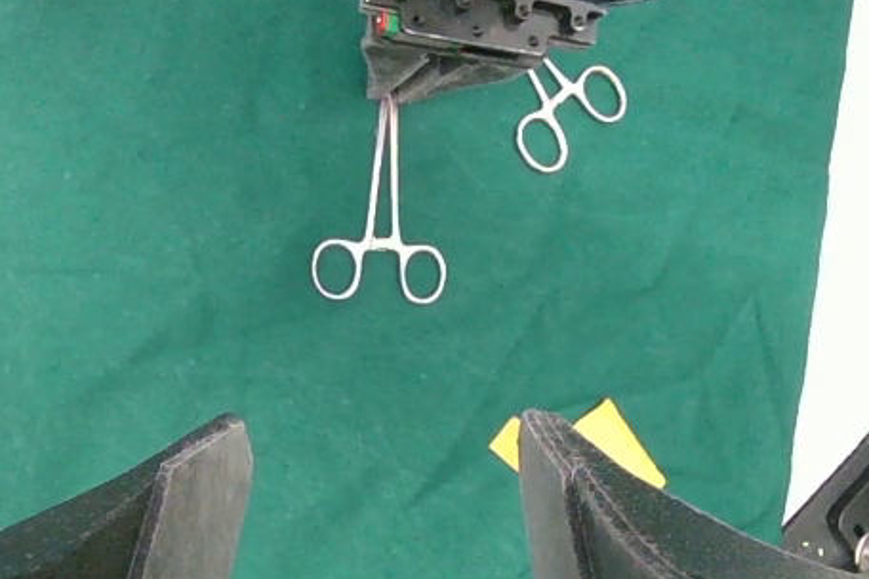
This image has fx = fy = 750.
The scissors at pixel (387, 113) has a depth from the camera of 32.5 centimeters.
